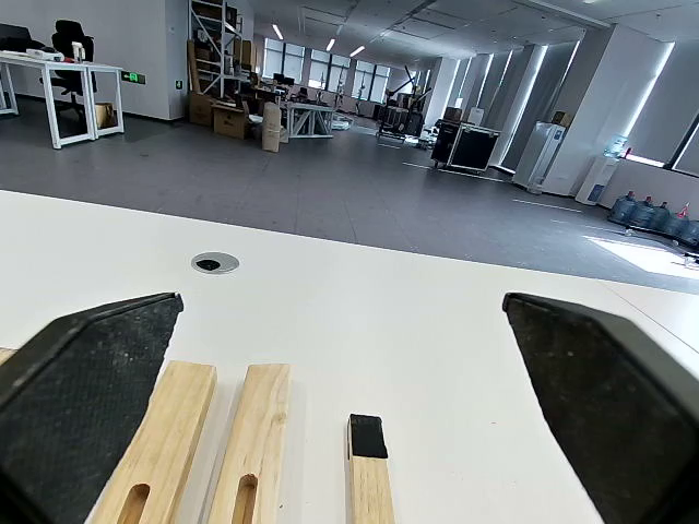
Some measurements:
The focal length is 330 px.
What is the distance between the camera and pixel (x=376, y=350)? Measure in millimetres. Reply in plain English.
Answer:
Approximately 345 mm.
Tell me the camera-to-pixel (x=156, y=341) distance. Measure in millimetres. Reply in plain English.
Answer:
Looks like 84 mm.
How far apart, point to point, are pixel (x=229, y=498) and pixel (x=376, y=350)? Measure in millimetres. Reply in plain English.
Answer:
My estimate is 195 mm.
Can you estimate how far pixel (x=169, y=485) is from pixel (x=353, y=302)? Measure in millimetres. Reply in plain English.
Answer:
Somewhere around 271 mm.
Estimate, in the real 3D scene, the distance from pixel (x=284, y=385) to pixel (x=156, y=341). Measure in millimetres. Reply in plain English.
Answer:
About 183 mm.
